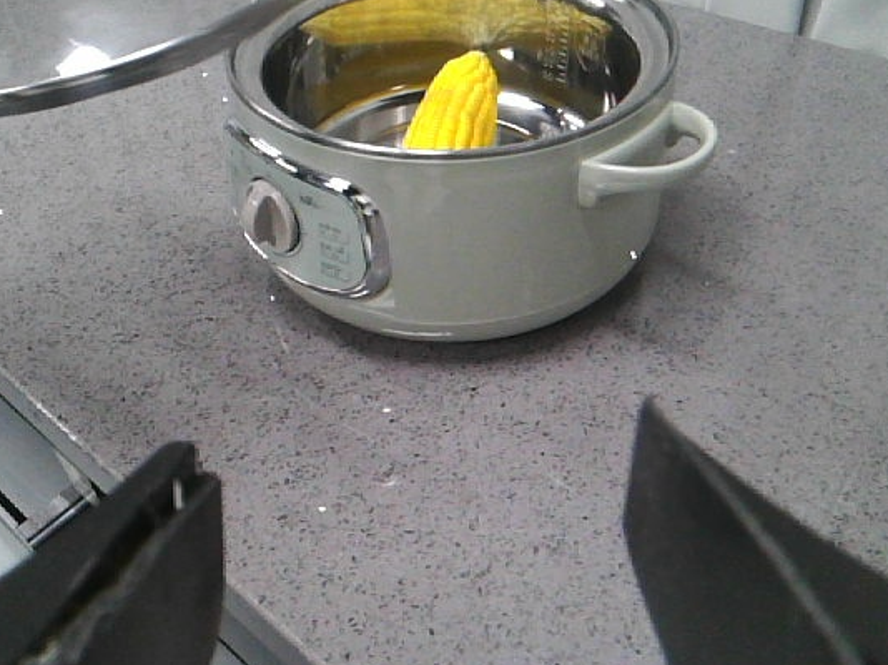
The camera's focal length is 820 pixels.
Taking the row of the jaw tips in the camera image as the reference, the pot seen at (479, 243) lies above it.
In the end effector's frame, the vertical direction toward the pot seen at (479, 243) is down.
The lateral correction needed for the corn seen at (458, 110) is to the right.
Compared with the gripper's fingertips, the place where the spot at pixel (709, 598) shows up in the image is lower.
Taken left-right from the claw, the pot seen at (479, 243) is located 3.1 cm to the right.
